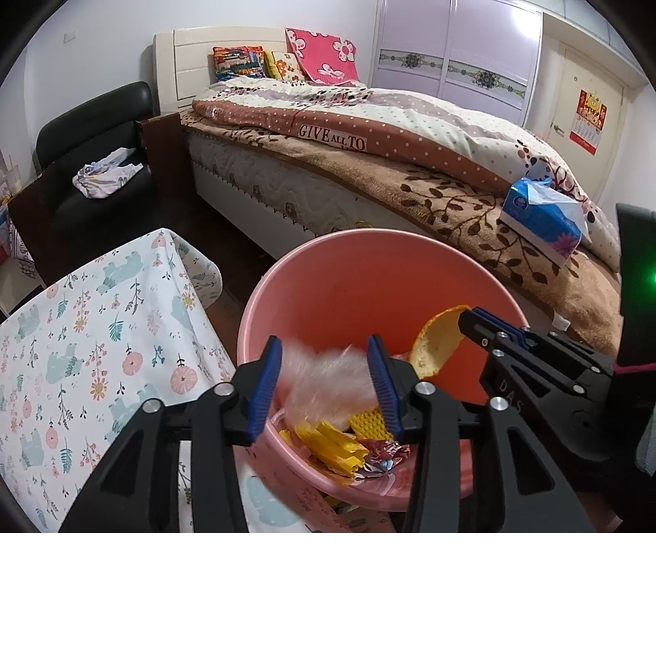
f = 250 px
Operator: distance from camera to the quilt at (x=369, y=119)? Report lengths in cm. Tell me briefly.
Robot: Close to 42.6 centimetres.
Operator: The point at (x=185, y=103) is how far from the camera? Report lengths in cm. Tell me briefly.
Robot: Close to 113.0 centimetres.
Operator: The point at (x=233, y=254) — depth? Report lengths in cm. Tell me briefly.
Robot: It's 102.1 centimetres away.
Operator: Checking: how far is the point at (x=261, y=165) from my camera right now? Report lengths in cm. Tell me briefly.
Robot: Approximately 61.7 centimetres.
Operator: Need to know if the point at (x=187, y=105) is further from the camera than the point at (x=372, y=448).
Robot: Yes
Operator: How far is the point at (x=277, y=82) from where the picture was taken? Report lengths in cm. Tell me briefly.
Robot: Roughly 115.0 centimetres.
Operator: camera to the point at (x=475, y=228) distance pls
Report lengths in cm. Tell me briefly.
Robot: The depth is 32.6 centimetres.
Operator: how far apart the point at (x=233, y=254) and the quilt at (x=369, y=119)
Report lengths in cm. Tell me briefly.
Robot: Around 79.6 centimetres.
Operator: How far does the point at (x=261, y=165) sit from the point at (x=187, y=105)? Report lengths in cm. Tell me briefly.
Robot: About 118.9 centimetres.
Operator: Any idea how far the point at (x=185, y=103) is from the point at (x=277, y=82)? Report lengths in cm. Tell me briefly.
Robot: Around 60.4 centimetres.
